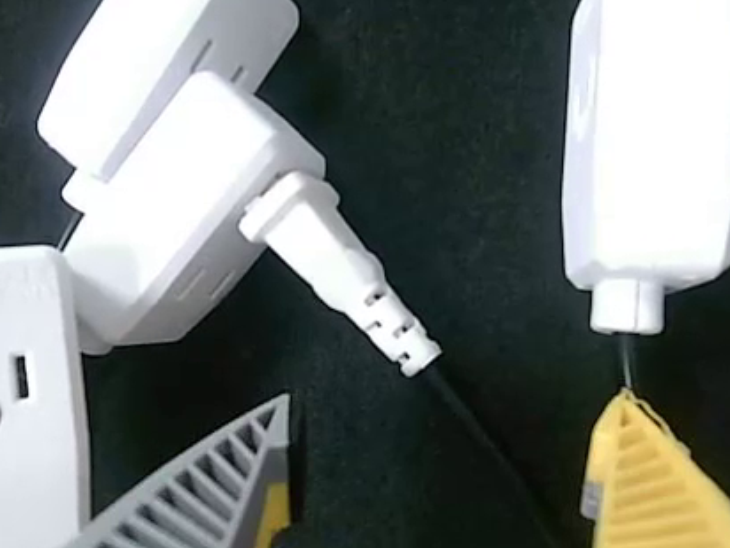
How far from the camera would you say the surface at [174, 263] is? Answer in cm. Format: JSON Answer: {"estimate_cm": 13.4}
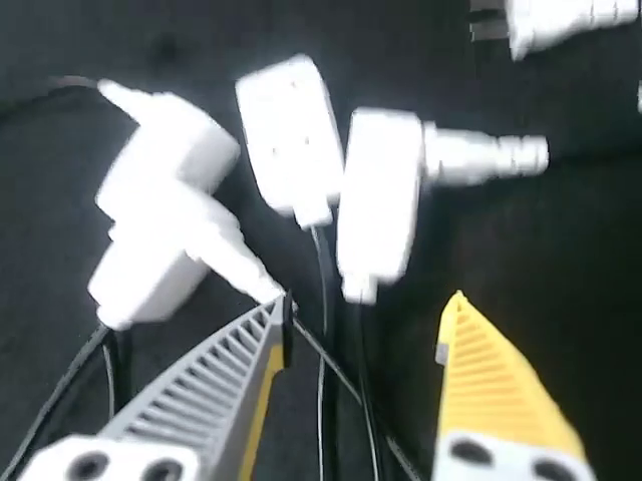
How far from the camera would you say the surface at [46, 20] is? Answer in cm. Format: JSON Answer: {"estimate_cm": 22.7}
